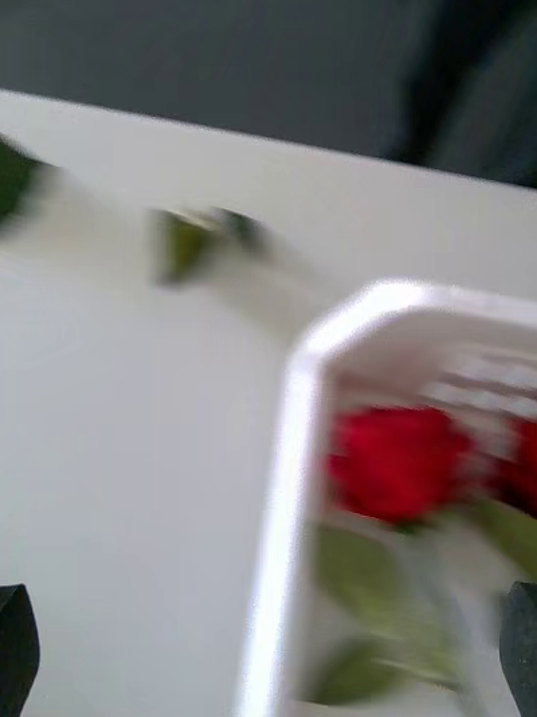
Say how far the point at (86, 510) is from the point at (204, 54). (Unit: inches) 58.7
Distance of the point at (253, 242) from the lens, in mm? 389
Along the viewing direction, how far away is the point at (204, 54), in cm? 145.9
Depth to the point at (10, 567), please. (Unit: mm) 305
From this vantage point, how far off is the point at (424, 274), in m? 0.396
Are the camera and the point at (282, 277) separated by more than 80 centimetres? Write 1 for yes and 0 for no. 0
